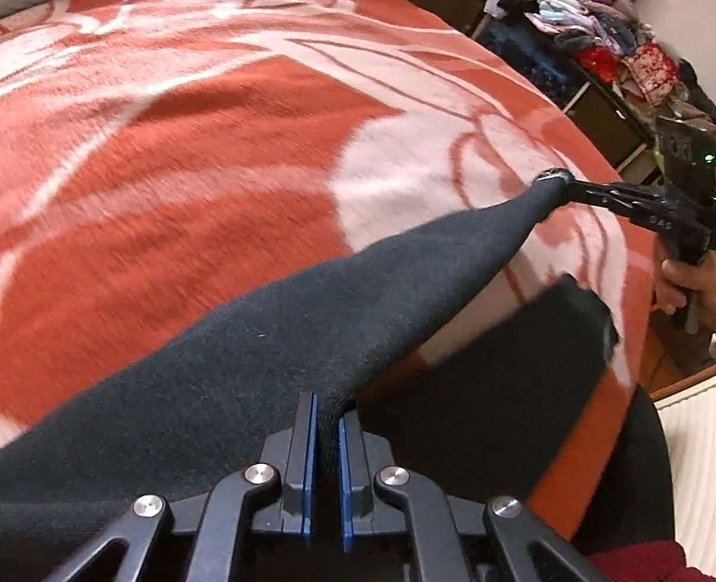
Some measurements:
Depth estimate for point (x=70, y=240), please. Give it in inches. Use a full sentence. Point (x=70, y=240) lies at roughly 9 inches from the camera.
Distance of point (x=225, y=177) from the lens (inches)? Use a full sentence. Along the camera's viewing axis, point (x=225, y=177) is 12 inches out.
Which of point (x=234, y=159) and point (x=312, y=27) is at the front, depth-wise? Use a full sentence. Checking point (x=234, y=159) against point (x=312, y=27), the one with less depth is point (x=234, y=159).
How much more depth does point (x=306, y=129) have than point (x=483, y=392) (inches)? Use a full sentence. The distance from the camera to point (x=306, y=129) minus the distance to point (x=483, y=392) comes out to 5 inches.
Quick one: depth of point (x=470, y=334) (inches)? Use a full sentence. The camera is separated from point (x=470, y=334) by 11 inches.
